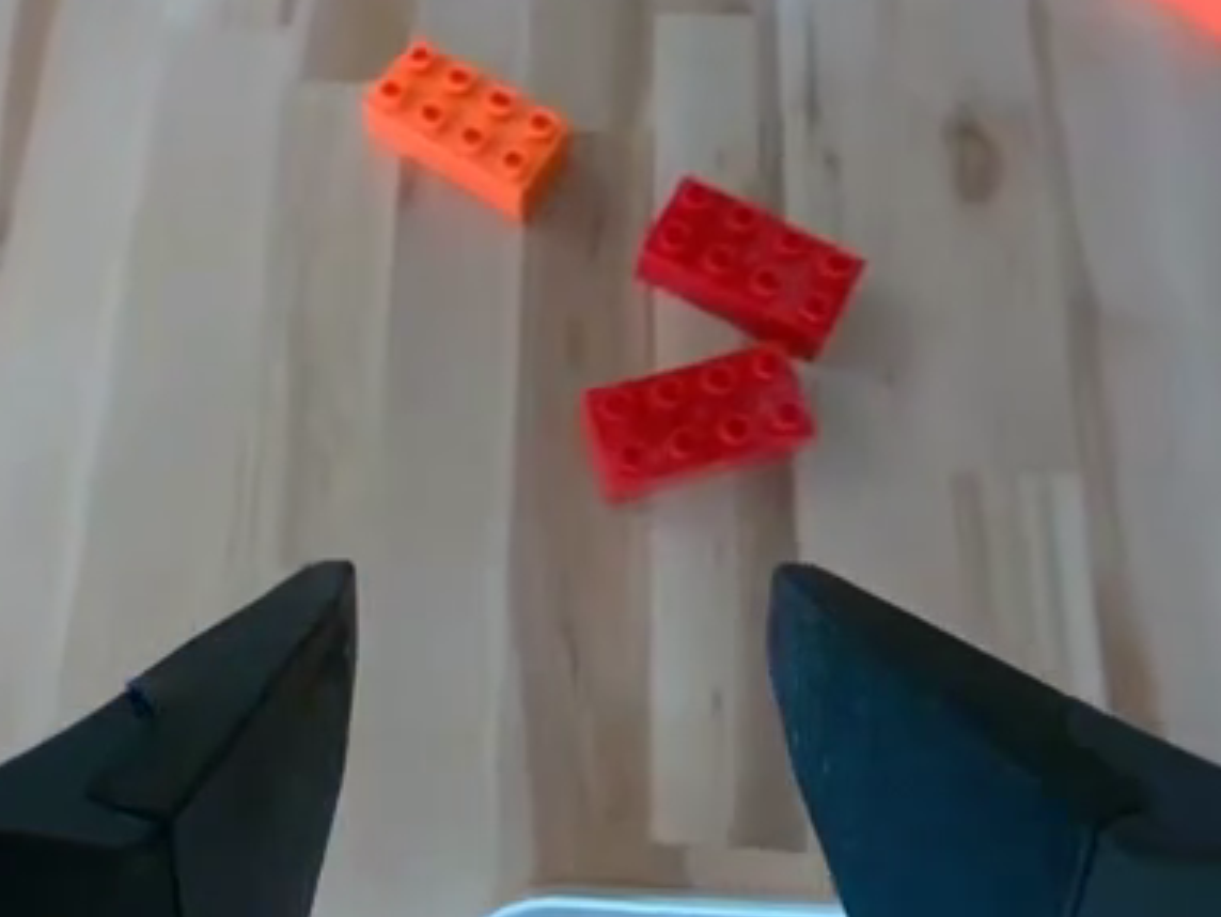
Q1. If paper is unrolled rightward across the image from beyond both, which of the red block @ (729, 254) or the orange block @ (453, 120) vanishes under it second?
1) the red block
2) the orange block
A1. 1) the red block

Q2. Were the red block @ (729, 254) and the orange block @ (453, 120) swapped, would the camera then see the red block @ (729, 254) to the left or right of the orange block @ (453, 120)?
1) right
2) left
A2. 2) left

